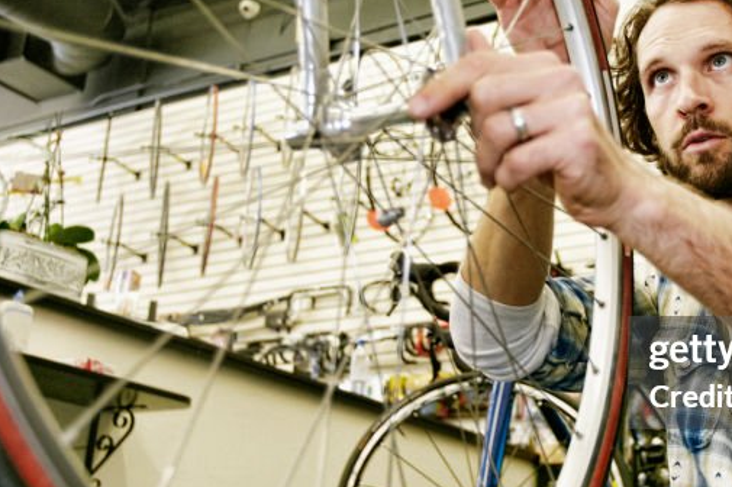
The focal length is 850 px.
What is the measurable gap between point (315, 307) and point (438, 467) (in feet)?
6.05

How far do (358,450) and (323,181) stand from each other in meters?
1.51

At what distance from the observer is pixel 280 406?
3.39 m

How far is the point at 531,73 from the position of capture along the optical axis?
70 centimetres

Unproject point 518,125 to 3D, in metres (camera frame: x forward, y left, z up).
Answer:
(0.69, -0.13, 0.10)

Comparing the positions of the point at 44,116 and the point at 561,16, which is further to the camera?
the point at 44,116

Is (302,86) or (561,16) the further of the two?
(561,16)

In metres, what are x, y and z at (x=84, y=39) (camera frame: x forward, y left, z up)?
(0.77, 0.24, 0.18)

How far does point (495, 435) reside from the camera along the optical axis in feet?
5.78

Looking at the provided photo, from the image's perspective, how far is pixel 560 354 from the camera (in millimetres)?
1286

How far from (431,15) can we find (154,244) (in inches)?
220

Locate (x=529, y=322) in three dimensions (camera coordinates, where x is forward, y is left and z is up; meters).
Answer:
(1.23, -0.24, -0.12)

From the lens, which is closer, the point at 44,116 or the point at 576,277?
the point at 576,277

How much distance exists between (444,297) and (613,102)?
366 cm

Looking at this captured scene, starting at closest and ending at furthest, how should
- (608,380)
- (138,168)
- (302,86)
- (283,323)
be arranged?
(302,86) < (608,380) < (283,323) < (138,168)

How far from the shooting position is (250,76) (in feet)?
2.80

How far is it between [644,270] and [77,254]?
1.95 meters

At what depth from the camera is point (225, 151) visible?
244 inches

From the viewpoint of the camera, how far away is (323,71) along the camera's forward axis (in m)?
0.84

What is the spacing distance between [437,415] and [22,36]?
486 cm

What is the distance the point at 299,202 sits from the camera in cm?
106

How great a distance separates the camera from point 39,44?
6.72 metres

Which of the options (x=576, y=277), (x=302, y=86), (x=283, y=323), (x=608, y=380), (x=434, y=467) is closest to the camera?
(x=302, y=86)
